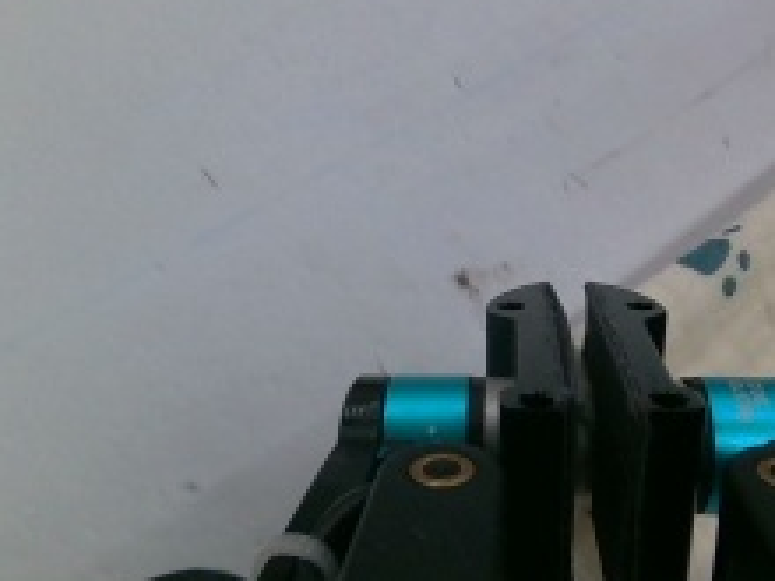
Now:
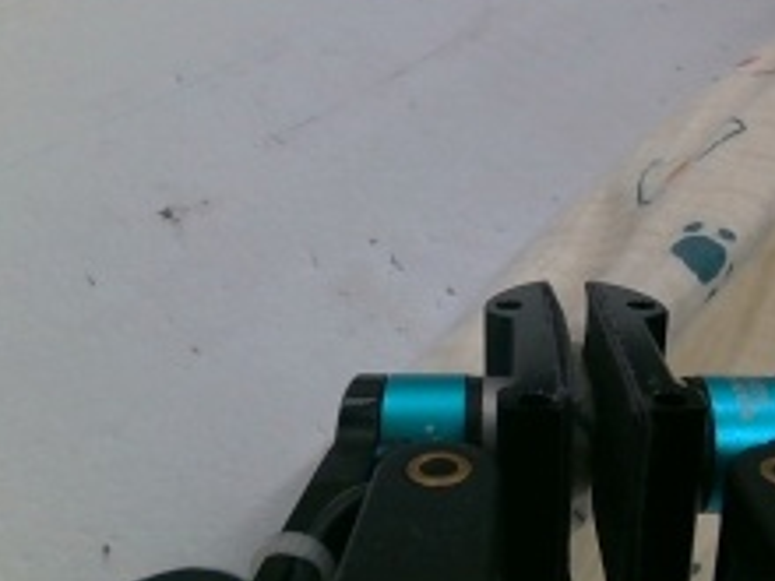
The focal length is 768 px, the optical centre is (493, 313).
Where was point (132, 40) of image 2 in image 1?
[402, 24]
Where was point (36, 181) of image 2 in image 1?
[311, 220]
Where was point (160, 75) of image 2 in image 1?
[438, 77]
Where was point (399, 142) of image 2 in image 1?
[717, 195]
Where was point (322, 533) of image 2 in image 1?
on the gripper
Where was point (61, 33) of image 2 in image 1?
[323, 9]
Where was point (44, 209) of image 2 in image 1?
[322, 261]
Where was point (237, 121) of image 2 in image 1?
[531, 150]
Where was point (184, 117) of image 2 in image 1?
[470, 140]
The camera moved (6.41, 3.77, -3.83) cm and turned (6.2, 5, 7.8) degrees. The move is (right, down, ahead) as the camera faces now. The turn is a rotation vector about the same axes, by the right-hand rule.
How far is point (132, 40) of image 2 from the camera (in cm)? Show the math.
Match in image 1: (402, 24)
Lens distortion: small
Without the rotation = (402, 24) rotated by (-6.2, -5, -7.8) degrees = (305, 131)
Disparity in x = 305 - 132 = 173 px
Pixels from centre = 305 - 493 = -188 px
Depth = (focal length * move right - pixels from centre * move ahead) / disparity = (768 * 6.41 - (-188) * (-3.83)) / 173 = (4922.88 - 720.04) / 173 = 4202.84 / 173 = 24.3 cm
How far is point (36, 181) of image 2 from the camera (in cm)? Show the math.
Match in image 1: (311, 220)
Lens distortion: small
Without the rotation = (311, 220) rotated by (-6.2, -5, -7.8) degrees = (234, 333)
Disparity in x = 234 - 36 = 198 px
Pixels from centre = 234 - 493 = -259 px
Depth = (focal length * move right - pixels from centre * move ahead) / disparity = (768 * 6.41 - (-259) * (-3.83)) / 198 = (4922.88 - 991.97) / 198 = 3930.91 / 198 = 19.9 cm
